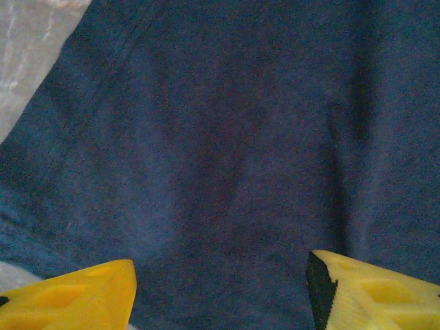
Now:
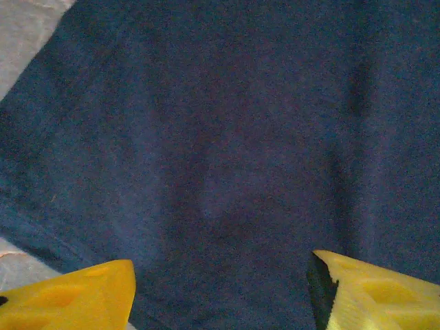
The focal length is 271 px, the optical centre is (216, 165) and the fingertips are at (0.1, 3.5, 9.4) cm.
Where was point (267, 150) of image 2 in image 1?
[271, 157]
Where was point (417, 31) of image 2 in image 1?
[418, 35]
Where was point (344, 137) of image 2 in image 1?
[346, 141]
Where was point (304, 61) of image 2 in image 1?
[308, 67]
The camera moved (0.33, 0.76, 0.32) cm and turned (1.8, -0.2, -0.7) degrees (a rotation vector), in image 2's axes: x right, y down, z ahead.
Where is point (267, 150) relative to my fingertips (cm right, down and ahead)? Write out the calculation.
Same point in image 1: (271, 157)
Lens distortion: small
With the camera's turn undone = (271, 157) rotated by (-1.8, 0.2, 0.7) degrees = (272, 166)
Disparity in y = 166 − 150 = 16 px
Pixels from centre = 166 − 165 = 1 px
Depth = (focal length × move down − pixels from centre × move ahead) / disparity = (271 × 0.76 − 1 × 0.32) / 16 = (205.96 − 0.32) / 16 = 205.64 / 16 = 12.9 cm
Right of the camera = (x − centre x) × depth / focal length = (267 − 216) × 12.9 / 271 = 2.4 cm
Down from the camera = (y − centre y) × depth / focal length = (150 − 165) × 12.9 / 271 = -0.7 cm
From the fingertips = (right, down, depth) − fingertips = (2.4, -0.7, 12.9) − (0.1, 3.5, 9.4) = (2.3, -4.2, 3.5) cm
Between the fingers? no
